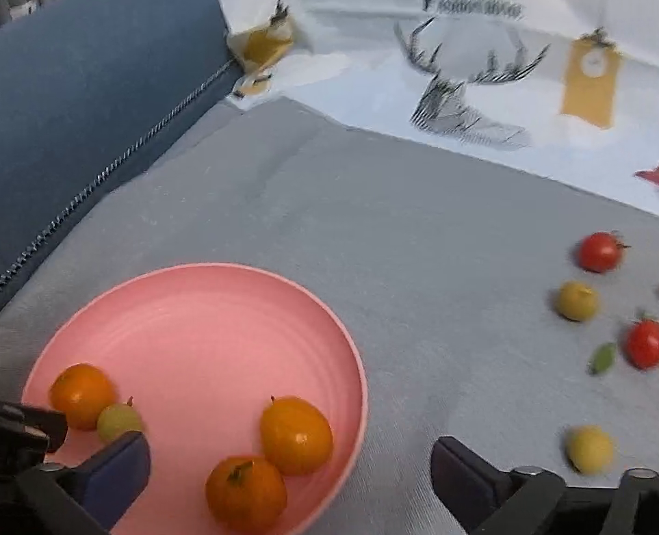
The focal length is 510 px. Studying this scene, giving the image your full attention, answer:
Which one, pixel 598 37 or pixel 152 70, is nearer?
pixel 152 70

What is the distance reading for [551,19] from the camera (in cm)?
48.8

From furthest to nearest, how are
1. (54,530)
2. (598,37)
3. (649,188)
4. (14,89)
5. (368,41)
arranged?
(368,41)
(598,37)
(649,188)
(14,89)
(54,530)

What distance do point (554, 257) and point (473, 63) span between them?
28.1cm

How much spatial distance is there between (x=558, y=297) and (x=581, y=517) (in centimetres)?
28.0

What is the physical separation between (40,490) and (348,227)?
33.4 cm

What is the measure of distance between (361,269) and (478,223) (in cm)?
10.7

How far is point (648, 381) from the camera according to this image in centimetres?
28.6

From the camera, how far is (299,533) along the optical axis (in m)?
0.229

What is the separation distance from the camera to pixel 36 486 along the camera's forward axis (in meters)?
0.075

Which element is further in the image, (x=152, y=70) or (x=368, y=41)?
(x=368, y=41)

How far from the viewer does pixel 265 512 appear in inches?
8.51

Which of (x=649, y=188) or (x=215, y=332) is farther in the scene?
(x=649, y=188)

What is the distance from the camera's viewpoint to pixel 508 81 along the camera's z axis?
0.530m

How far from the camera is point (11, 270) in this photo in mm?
320

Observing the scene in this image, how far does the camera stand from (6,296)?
31.9cm

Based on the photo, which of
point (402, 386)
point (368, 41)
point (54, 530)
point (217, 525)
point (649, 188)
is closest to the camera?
point (54, 530)

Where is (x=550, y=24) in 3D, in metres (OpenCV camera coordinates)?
(0.248, -0.275, 0.491)

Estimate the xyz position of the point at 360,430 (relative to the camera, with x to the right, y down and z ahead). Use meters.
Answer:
(0.016, 0.080, 0.245)

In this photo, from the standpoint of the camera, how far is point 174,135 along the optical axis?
49.0cm

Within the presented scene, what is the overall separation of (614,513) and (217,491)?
0.192 m

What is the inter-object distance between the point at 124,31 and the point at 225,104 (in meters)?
0.149

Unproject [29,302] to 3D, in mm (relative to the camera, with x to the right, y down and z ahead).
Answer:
(-203, 20, 306)
